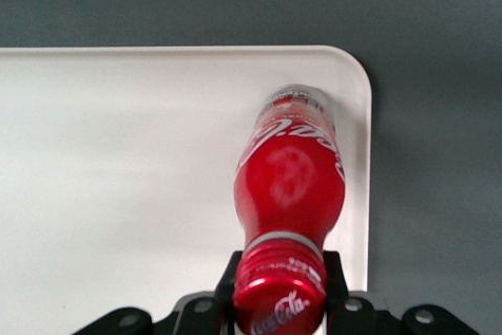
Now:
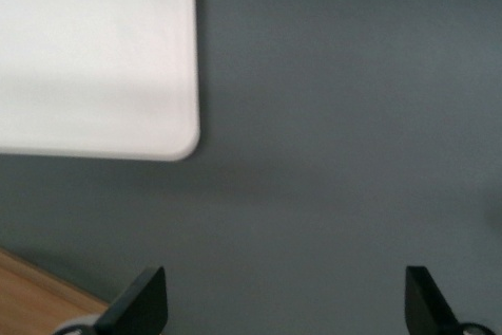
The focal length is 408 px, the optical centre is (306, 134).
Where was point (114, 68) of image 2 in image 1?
hidden
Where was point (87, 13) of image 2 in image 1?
[224, 210]
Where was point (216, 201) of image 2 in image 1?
out of view
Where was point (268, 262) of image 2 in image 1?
out of view
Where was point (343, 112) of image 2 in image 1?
out of view
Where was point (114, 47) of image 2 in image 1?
hidden
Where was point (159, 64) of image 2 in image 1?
hidden
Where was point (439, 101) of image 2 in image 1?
out of view
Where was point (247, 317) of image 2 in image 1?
out of view
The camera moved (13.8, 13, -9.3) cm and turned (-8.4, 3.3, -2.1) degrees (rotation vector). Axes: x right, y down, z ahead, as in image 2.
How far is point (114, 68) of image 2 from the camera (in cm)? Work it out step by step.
Same point in image 1: hidden, so can't triangulate
Depth by eye ≈ 41.6 cm
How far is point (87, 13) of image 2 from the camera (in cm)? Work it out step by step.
Same point in image 1: (224, 210)
Lens distortion: small
Corrected for the turn = (224, 210) rotated by (8.4, -3.3, 2.1) degrees = (199, 146)
Parallax in y = 146 - 13 = 133 px
Pixels from centre = 146 - 134 = 12 px
Depth = (focal length · move down - pixels from centre · move ahead) / parallax = (408 · 13 - 12 · (-9.3)) / 133 = (5304 - (-111.6)) / 133 = 5415.6 / 133 = 40.7 cm
